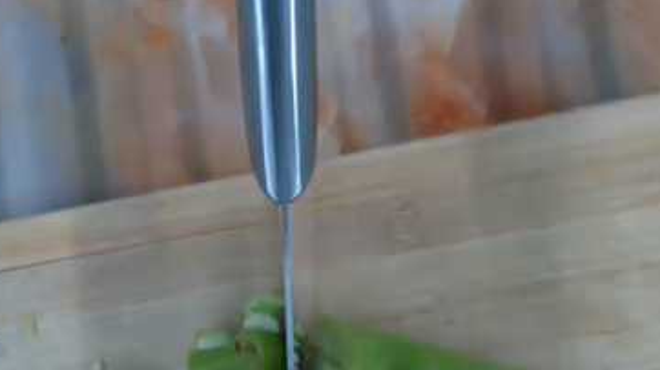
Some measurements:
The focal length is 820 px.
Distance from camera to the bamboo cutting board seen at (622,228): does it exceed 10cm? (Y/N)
Y
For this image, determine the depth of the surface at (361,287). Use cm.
30
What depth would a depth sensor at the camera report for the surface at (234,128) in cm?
32
